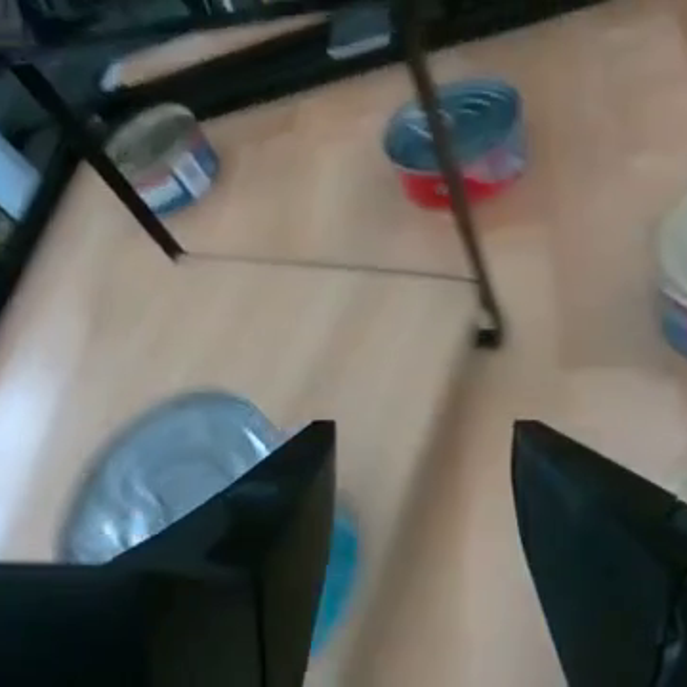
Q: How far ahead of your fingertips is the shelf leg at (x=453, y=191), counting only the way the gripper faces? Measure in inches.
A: 5.7 in
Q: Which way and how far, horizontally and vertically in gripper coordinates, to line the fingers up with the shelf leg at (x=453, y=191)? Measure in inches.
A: 0.9 in right, then 1.2 in up
